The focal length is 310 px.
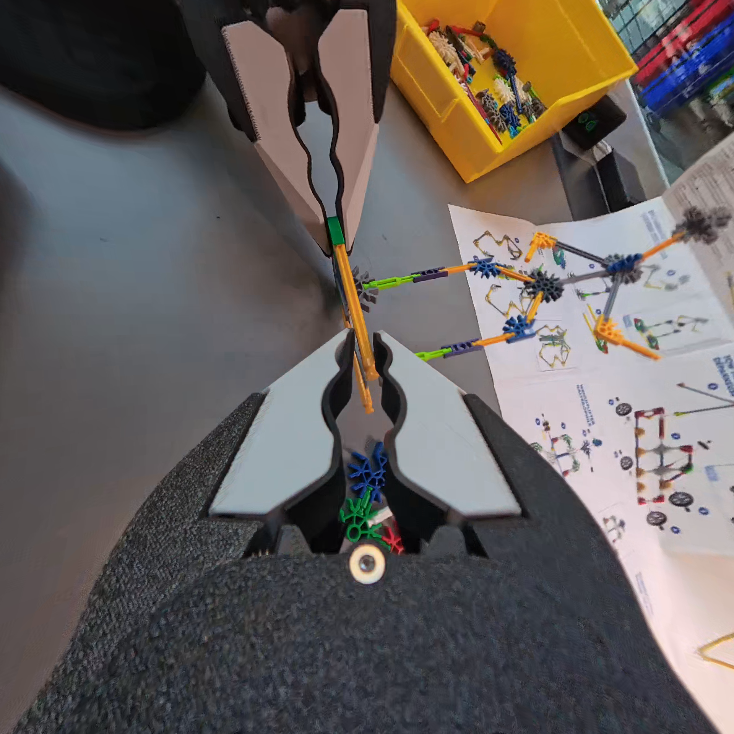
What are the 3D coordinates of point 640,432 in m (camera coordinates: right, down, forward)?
(0.298, 0.071, 0.336)

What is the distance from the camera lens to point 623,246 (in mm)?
369

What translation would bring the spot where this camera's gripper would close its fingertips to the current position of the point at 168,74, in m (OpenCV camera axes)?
(-0.126, -0.172, 0.043)

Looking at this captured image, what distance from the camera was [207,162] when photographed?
0.209 meters

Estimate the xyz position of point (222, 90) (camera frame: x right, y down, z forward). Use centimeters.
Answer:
(-6.6, -12.6, 14.0)

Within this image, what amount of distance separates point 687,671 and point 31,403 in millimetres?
542

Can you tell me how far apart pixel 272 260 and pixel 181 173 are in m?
0.077

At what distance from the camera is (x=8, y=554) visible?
12.5cm

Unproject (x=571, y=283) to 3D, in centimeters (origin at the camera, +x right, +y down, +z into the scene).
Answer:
(24.4, -10.0, 36.7)

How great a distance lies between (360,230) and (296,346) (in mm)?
118

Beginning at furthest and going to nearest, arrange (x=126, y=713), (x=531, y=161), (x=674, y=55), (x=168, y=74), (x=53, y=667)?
(x=674, y=55) > (x=531, y=161) > (x=168, y=74) > (x=53, y=667) > (x=126, y=713)

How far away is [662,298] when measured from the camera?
0.343 meters

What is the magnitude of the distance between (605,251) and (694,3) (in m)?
5.516

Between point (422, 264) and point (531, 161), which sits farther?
point (531, 161)

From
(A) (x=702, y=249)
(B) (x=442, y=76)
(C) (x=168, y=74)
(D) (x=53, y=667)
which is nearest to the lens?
(D) (x=53, y=667)

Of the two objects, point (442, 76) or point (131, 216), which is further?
point (442, 76)

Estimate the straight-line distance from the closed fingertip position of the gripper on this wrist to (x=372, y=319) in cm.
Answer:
8.7

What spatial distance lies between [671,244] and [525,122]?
0.826 ft

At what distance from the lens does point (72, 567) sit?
0.132 meters

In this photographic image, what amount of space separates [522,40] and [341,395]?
24.02 inches

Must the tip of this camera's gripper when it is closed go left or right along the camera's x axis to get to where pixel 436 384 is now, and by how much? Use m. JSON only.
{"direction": "right", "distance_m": 0.023}

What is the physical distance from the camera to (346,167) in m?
0.162

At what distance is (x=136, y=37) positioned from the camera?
0.189 m

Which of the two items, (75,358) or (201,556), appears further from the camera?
(75,358)

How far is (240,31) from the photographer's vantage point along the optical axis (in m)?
0.133

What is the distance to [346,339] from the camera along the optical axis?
0.417 feet

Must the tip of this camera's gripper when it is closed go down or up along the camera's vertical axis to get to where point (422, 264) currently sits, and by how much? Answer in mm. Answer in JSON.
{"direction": "up", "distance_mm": 78}
